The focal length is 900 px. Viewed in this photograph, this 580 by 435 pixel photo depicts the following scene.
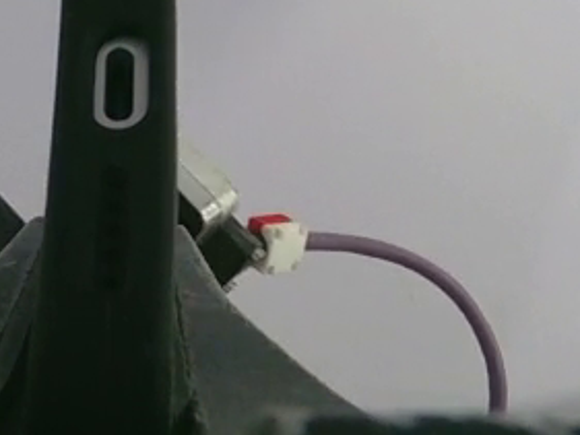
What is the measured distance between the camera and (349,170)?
86.0 centimetres

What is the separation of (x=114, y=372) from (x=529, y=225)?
87.8 cm

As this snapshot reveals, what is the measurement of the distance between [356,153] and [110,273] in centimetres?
78.8

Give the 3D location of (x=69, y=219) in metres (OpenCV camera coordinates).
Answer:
(-0.020, 0.000, 0.078)

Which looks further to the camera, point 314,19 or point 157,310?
point 314,19

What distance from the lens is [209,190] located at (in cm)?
29.7

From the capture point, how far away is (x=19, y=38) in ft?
2.454

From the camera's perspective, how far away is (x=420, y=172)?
2.883 feet

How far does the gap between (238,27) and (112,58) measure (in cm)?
73.1

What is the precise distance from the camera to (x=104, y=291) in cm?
7.6

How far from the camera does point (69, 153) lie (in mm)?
81

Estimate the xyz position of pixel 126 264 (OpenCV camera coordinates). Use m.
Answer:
(-0.014, 0.004, 0.077)

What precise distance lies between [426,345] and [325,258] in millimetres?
146

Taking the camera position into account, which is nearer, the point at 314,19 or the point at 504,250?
the point at 314,19

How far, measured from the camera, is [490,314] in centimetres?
92.5

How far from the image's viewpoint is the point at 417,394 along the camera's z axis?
966 millimetres

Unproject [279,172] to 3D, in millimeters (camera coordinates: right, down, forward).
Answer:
(-12, -43, 850)

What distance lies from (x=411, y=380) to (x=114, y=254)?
0.906m

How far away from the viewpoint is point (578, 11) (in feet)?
2.905

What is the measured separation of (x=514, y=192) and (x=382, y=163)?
0.448 ft

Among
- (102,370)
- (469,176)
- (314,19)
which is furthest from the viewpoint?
(469,176)

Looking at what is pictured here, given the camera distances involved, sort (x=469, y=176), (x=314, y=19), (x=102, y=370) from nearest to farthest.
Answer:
(x=102, y=370) → (x=314, y=19) → (x=469, y=176)

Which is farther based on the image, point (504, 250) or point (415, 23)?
point (504, 250)
